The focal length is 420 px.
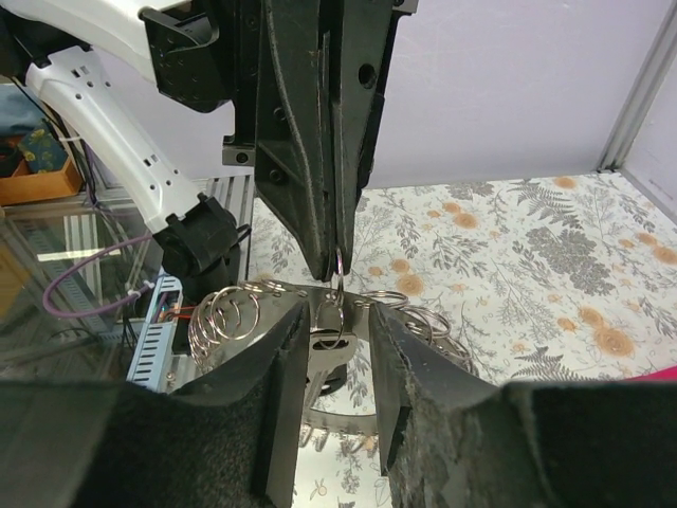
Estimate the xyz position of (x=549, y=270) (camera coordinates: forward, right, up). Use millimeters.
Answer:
(608, 306, -17)

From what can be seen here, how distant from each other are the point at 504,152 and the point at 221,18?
702 mm

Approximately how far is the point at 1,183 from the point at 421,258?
730 millimetres

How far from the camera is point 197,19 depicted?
270mm

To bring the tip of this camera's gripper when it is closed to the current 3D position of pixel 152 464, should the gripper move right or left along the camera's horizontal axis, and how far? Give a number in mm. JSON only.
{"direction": "left", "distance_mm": 16}

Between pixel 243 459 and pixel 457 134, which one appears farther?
pixel 457 134

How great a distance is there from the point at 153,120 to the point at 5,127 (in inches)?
13.35

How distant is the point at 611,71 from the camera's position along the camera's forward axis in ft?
2.380

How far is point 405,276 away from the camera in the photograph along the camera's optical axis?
60.4cm

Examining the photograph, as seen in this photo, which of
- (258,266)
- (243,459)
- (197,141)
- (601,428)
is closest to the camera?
(601,428)

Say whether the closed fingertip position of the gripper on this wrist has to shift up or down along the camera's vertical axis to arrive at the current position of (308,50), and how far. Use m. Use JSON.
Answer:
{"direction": "up", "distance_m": 0.096}

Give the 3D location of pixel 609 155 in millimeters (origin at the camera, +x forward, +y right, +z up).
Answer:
(835, 546, 211)

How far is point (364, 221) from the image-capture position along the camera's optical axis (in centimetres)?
69.7

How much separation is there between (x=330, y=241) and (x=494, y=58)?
686 mm

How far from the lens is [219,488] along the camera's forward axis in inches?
2.10

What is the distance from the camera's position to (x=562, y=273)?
1.977 feet

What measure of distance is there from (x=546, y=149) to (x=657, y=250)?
0.293 m

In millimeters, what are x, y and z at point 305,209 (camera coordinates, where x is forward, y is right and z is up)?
(163, -15, 20)

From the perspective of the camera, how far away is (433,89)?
2.367 ft

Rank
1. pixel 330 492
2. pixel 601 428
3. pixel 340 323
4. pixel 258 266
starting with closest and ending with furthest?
pixel 601 428 → pixel 340 323 → pixel 330 492 → pixel 258 266

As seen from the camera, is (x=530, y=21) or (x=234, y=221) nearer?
(x=234, y=221)

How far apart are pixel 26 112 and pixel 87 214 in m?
0.253

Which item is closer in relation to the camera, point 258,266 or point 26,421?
point 26,421

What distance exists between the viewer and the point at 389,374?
9.1 centimetres

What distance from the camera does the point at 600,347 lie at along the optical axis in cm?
51.0

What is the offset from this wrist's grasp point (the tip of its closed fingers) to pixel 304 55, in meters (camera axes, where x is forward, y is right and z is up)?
(0.003, -0.013, 0.094)

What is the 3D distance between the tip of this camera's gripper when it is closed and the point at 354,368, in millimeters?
365
